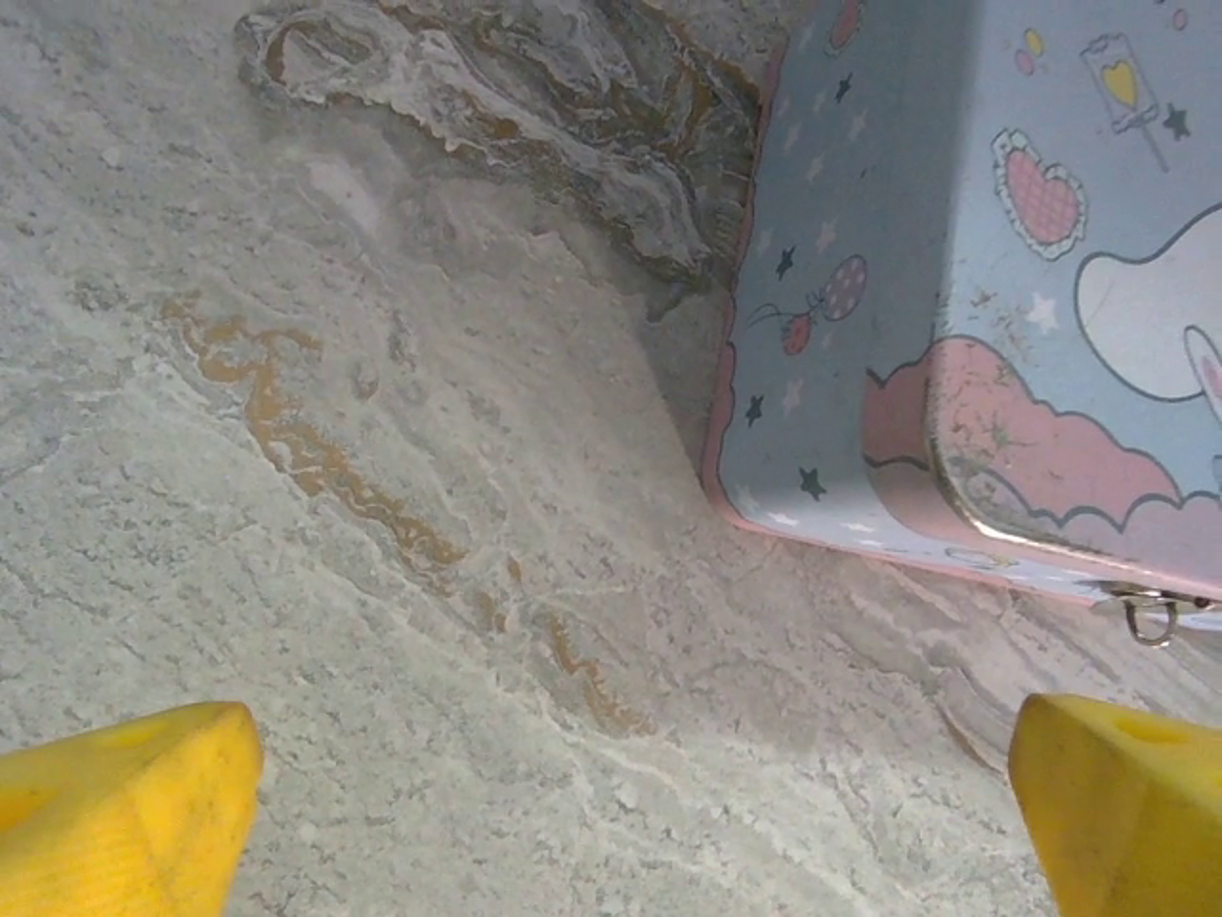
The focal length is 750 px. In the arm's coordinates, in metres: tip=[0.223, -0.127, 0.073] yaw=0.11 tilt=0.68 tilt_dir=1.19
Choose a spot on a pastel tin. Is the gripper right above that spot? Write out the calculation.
Pastel tin: pixel (953, 289)
Going straight down, the gripper lands at: (520, 676)
Error right in the image: about 0.040 m
Error up in the image: about 0.058 m
Image right, in the arm's axes = (cos(yaw), sin(yaw)) = (cos(0.11), sin(0.11)) = (0.994, 0.110)
Image up, in the arm's axes = (-sin(yaw), cos(yaw)) = (-0.110, 0.994)
Move = error right * image right + error up * image up = 0.040 * (0.994, 0.110) + 0.058 * (-0.110, 0.994) = (0.033, 0.062) m
Target = tip + move = (0.223, -0.127) + (0.033, 0.062) = (0.256, -0.065) m
Distance to move = sqrt(0.033^2 + 0.062^2) = 0.070 m
Lined up (within 0.02 m)? 0.070 >= 0.02, so no
